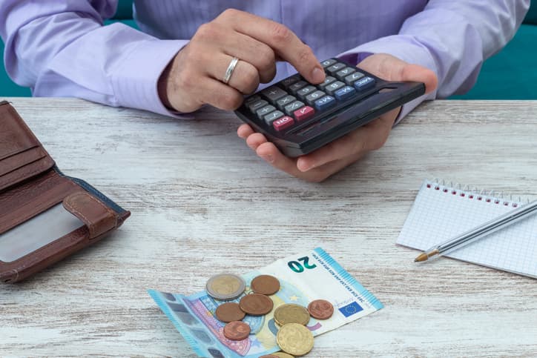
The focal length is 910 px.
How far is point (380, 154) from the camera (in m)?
0.742
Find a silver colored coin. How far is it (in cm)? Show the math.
Location: (225, 287)
Endpoints: (205, 287), (245, 285)
Apparent size = sqrt((245 - 205)**2 + (287 - 285)**2) = 40 px
Real size ~ 2.6 cm
Distance = focal length * real size / apparent size = 910 * 2.6 / 40 = 59.1 cm
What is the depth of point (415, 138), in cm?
76.1
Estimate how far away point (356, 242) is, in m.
0.642
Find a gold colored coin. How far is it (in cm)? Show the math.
Location: (291, 314)
Endpoints: (274, 313), (308, 315)
Apparent size = sqrt((308 - 274)**2 + (315 - 313)**2) = 34 px
Real size ~ 2.2 cm
Distance = focal length * real size / apparent size = 910 * 2.2 / 34 = 58.9 cm
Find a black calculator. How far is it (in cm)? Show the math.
Location: (323, 106)
Endpoints: (244, 121), (423, 85)
Apparent size = sqrt((423 - 244)**2 + (121 - 85)**2) = 183 px
Real size ~ 13.4 cm
Distance = focal length * real size / apparent size = 910 * 13.4 / 183 = 66.6 cm
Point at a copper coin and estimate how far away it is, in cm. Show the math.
Location: (256, 304)
Endpoints: (239, 303), (273, 305)
Apparent size = sqrt((273 - 239)**2 + (305 - 303)**2) = 34 px
Real size ~ 2.2 cm
Distance = focal length * real size / apparent size = 910 * 2.2 / 34 = 58.9 cm
